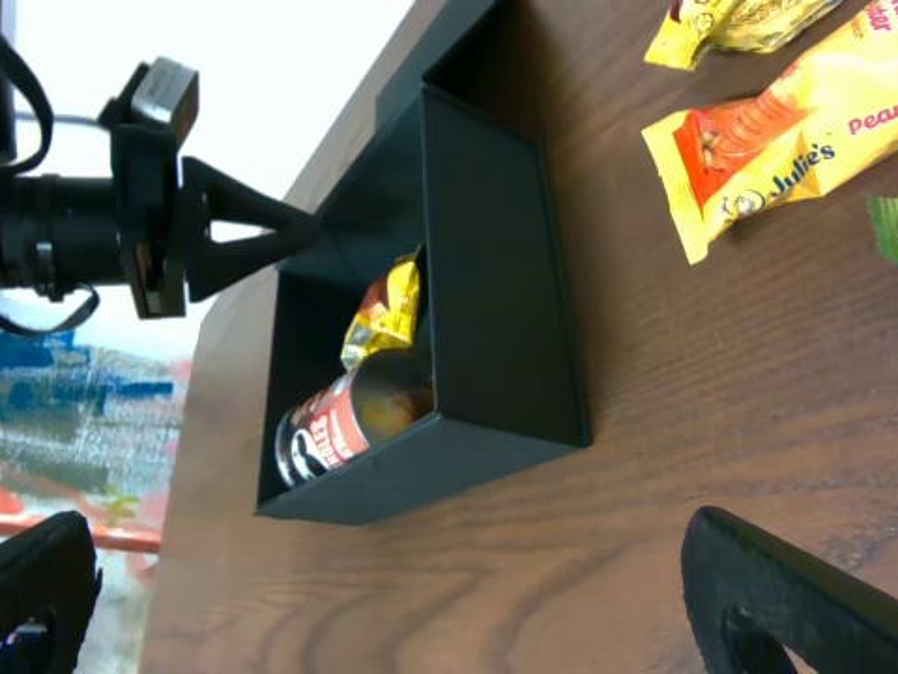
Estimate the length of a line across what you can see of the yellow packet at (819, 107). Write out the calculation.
Physical size ≈ 3.9 cm
Edges: (795, 63), (856, 172)
Size in the image = √((856 − 795)² + (172 − 63)²) = 125 px
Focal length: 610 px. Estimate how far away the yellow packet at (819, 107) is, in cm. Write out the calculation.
Distance from the camera = focal length × physical size ÷ size in the image = 610 × 3.9 ÷ 125 = 19.0 cm
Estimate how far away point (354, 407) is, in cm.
31.5
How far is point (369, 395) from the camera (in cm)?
32.5
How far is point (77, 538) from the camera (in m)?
0.09
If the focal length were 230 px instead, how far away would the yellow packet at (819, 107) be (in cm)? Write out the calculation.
Distance from the camera = focal length × physical size ÷ size in the image = 230 × 3.9 ÷ 125 = 7.2 cm
